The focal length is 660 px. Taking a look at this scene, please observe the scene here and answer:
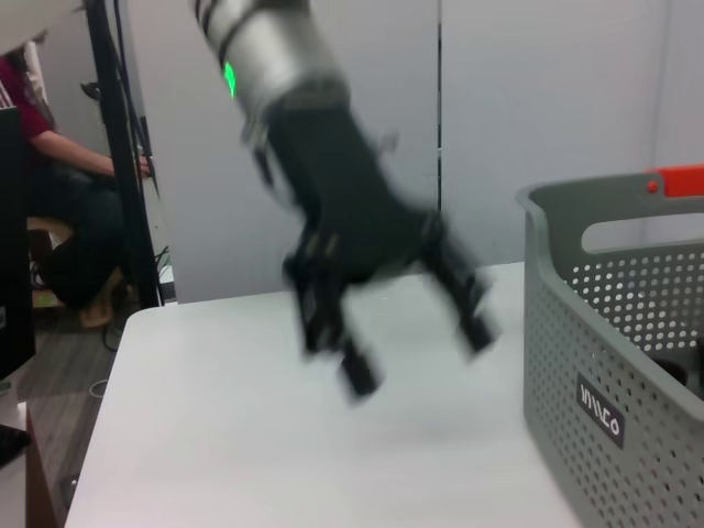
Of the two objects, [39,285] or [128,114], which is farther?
[39,285]

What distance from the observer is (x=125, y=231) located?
1283mm

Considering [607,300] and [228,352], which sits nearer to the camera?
[607,300]

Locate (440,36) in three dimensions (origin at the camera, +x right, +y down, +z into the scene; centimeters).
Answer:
(10.5, -29.8, 86.0)

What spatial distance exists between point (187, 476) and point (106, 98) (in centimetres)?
86.8

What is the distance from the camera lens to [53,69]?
123.53 inches

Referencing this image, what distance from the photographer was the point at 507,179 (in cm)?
93.4

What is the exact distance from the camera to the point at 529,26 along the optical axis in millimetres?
844

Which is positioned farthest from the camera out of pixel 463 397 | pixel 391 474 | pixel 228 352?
pixel 228 352

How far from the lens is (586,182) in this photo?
519 millimetres

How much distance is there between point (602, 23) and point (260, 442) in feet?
2.14

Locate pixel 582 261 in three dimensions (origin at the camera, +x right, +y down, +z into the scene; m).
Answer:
(0.183, -0.006, 0.546)

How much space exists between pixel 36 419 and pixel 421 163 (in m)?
1.57

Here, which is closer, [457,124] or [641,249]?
[641,249]

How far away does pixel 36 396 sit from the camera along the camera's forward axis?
2088mm

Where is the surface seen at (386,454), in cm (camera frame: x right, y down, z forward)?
(2.2, 14.8, 53.0)

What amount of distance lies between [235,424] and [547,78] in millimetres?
593

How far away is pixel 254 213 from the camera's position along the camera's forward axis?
912 mm

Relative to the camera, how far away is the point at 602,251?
0.55m

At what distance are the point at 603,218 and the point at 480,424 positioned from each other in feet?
0.64

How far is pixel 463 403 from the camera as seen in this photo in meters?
0.59

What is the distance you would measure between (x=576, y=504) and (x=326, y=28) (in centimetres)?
64.1

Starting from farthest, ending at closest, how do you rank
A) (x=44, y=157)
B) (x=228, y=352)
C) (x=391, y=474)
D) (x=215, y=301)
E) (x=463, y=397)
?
(x=44, y=157), (x=215, y=301), (x=228, y=352), (x=463, y=397), (x=391, y=474)
